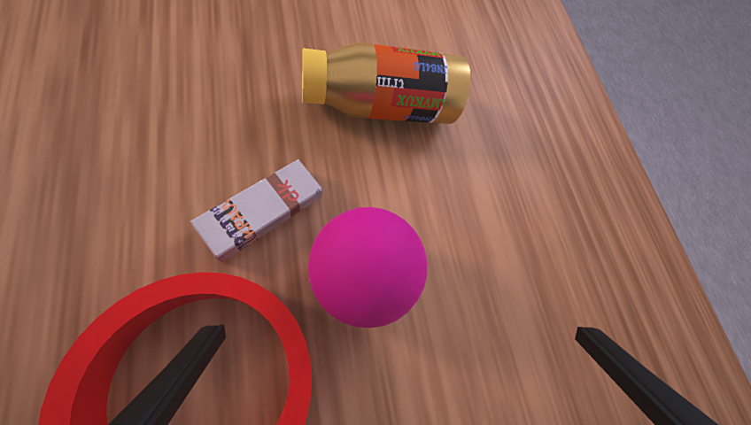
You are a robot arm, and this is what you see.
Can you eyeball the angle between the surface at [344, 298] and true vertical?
Approx. 40 deg
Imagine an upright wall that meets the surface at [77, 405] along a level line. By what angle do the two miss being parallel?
Approx. 0 deg
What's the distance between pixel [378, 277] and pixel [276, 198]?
Approx. 8 centimeters
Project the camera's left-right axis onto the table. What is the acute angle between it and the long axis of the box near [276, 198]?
Approx. 40 deg
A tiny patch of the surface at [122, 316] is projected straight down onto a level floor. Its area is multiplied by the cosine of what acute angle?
Approx. 0 deg
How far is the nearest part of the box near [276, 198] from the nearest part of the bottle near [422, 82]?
Approx. 4 centimeters
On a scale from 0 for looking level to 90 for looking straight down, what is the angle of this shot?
Approx. 66 deg
